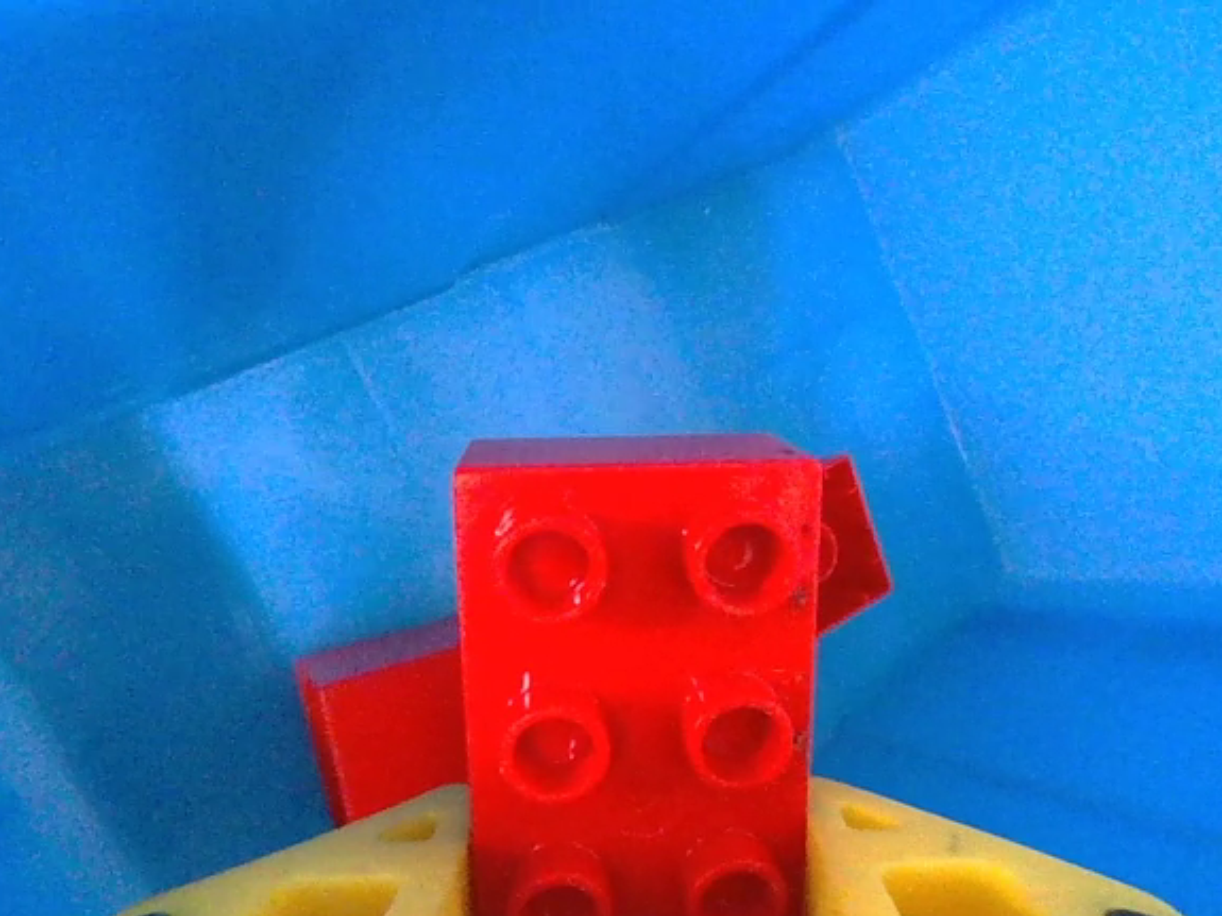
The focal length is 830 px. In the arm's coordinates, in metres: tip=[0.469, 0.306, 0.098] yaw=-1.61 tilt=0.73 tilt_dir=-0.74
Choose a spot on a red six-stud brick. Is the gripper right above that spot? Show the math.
Red six-stud brick: at (638, 659)
Spot straight below the gripper: (639, 825)
Offset right in the picture ≈ -0.012 m
Offset up in the picture ≈ 0.021 m
Picture right, in the arm's axes = (cos(yaw), sin(yaw)) = (cos(-1.61), sin(-1.61)) = (-0.039, -0.999)
Picture up, in the arm's axes = (-sin(yaw), cos(yaw)) = (0.999, -0.039)
Move = offset right × picture right + offset up × picture up = -0.012 × (-0.039, -0.999) + 0.021 × (0.999, -0.039) = (0.021, 0.011) m
Goal = tip + move = (0.469, 0.306) + (0.021, 0.011) = (0.490, 0.317) m
Distance to move = √(0.021² + 0.011²) = 0.024 m
Lined up (within 0.02 m)? 0.024 ≥ 0.02, so no
